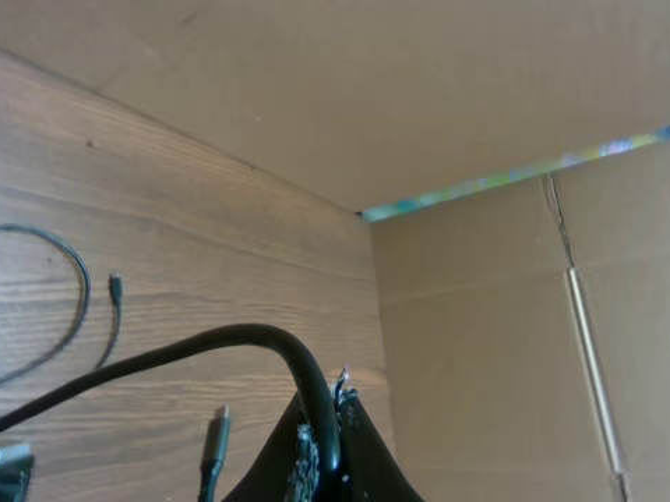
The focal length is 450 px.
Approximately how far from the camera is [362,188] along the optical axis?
1.00 meters

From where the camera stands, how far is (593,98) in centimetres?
74.2

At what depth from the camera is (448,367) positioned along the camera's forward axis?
3.343 feet

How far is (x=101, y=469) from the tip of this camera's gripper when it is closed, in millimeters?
517

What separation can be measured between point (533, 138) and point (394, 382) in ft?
2.04

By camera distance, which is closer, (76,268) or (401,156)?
(76,268)

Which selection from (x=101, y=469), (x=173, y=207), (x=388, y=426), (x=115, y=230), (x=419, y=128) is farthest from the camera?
(x=388, y=426)

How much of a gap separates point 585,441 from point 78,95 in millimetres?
1022

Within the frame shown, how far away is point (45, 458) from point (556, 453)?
0.86 m

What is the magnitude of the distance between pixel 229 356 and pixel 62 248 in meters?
0.28

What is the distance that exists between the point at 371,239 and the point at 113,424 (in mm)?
789

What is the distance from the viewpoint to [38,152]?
1.690 feet

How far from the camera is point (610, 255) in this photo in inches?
35.11

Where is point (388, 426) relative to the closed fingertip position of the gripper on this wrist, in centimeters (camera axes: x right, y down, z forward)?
(12.5, 36.8, 94.3)

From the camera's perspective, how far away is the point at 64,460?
1.530 ft

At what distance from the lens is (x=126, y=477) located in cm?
51.5

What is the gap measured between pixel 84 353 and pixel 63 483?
132 mm

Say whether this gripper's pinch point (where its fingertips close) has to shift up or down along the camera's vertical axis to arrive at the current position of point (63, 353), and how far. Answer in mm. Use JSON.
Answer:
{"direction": "down", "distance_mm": 78}

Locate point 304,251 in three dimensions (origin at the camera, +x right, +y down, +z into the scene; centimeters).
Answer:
(-6.1, 0.1, 92.1)

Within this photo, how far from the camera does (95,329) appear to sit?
0.52 metres

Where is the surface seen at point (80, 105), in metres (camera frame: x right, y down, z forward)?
(-0.326, -0.187, 0.575)

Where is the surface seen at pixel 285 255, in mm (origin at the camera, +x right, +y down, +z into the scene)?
(-94, 9, 863)

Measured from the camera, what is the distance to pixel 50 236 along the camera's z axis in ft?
1.66

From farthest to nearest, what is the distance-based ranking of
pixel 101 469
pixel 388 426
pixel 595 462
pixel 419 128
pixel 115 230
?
1. pixel 388 426
2. pixel 595 462
3. pixel 419 128
4. pixel 115 230
5. pixel 101 469

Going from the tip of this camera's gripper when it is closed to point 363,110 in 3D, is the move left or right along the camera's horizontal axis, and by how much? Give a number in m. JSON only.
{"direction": "right", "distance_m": 0.046}

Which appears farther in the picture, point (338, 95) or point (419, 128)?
point (419, 128)

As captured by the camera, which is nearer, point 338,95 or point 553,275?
point 338,95
